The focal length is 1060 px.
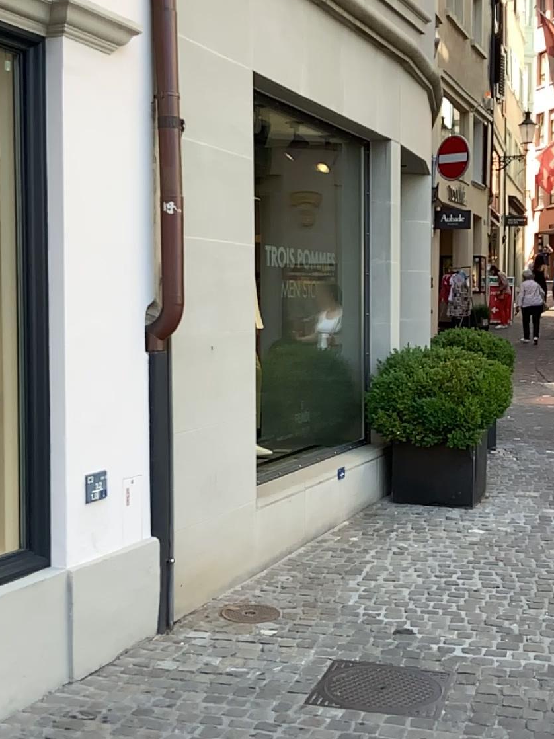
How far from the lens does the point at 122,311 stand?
4583 mm

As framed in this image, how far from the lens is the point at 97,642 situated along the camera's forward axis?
4.40 meters

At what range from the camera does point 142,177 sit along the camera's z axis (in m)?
4.70

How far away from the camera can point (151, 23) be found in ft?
15.3

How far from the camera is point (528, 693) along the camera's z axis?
13.3ft

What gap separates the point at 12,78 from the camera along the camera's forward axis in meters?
4.19
